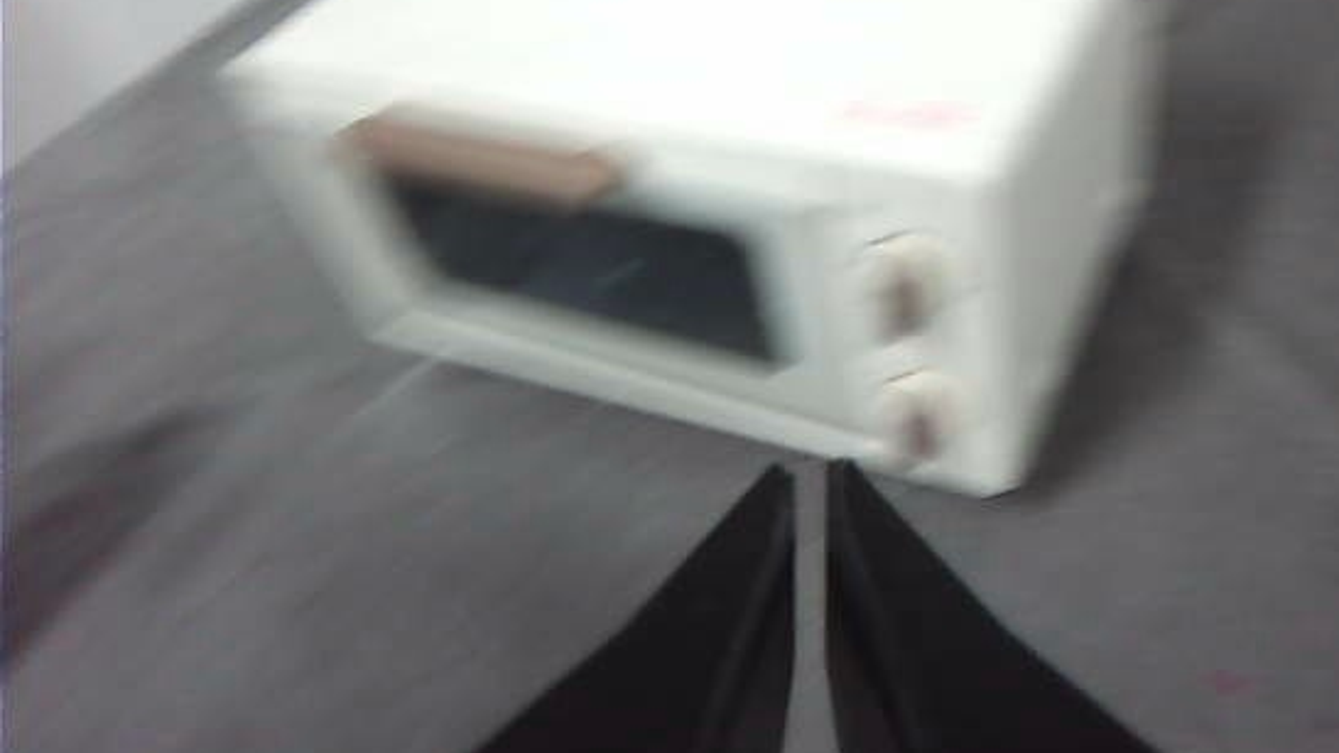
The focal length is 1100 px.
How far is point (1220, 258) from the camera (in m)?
0.590
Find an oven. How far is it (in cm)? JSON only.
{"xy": [739, 141], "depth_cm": 40.0}
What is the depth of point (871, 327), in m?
0.434
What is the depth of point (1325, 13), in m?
0.733
